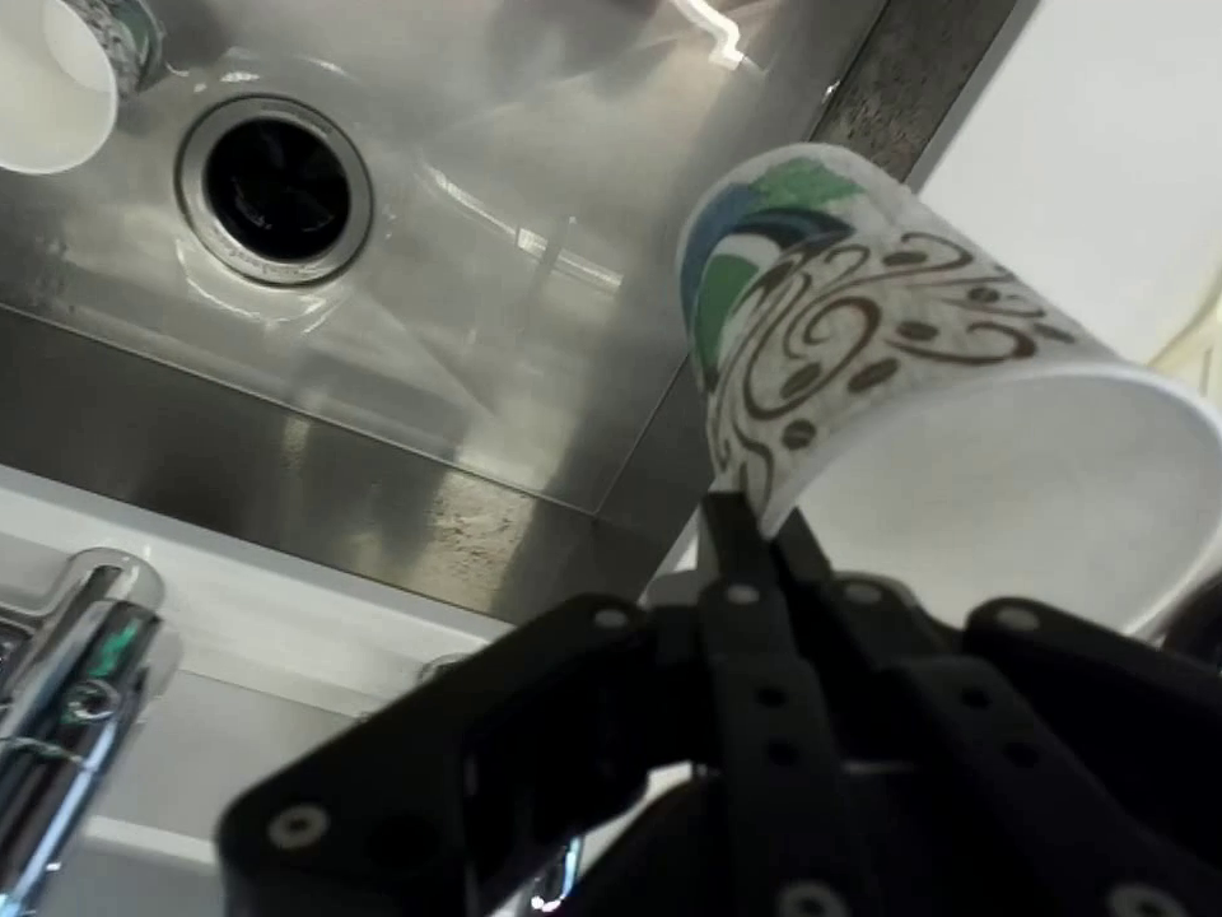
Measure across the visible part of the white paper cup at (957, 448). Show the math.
Physical size ~ 12.7 cm
Edges: (681, 249), (1167, 600)
Size in the image = sqrt((1167 - 681)**2 + (600 - 249)**2) = 599 px
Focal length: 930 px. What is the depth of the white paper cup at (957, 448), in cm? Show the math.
Depth = focal length * physical size / size in the image = 930 * 12.7 / 599 = 19.7 cm
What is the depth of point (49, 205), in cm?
58.2
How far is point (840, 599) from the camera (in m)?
0.13
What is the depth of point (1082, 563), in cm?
18.1
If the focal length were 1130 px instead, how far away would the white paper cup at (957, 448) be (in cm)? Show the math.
Depth = focal length * physical size / size in the image = 1130 * 12.7 / 599 = 24.0 cm
